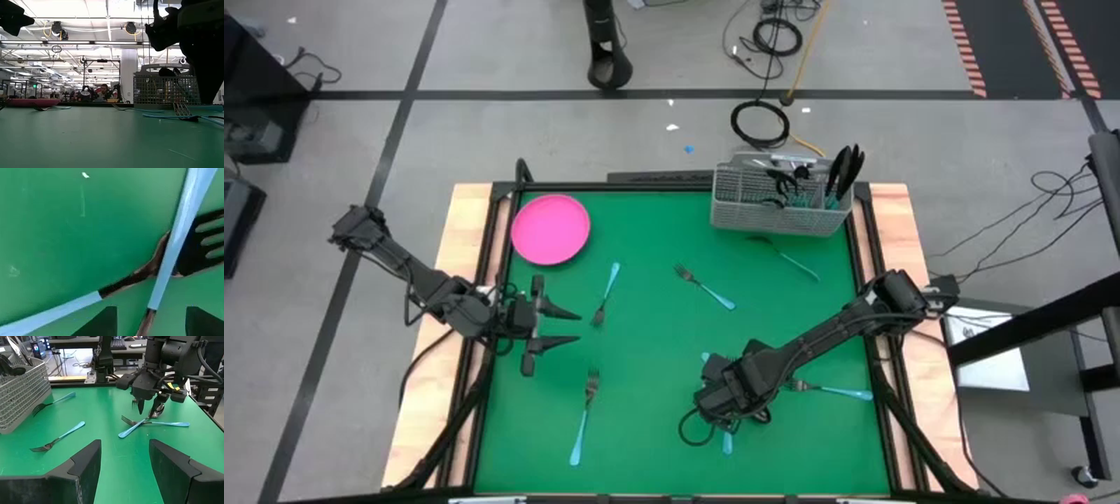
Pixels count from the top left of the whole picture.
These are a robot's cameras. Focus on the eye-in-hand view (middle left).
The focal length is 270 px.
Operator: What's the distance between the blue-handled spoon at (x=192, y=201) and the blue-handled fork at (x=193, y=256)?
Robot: ~25 millimeters.
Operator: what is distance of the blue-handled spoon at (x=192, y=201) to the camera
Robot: ~121 millimeters.
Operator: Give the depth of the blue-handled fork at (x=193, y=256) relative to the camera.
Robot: ~126 millimeters.
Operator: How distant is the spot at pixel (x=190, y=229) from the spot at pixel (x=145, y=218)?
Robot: ~22 millimeters.
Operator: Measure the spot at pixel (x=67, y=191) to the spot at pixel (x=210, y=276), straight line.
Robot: ~80 millimeters.
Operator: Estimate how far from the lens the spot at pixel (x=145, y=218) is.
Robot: ~125 millimeters.
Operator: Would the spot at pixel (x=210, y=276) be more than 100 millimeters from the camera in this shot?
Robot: Yes.
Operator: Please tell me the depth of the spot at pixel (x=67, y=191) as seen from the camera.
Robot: ~124 millimeters.
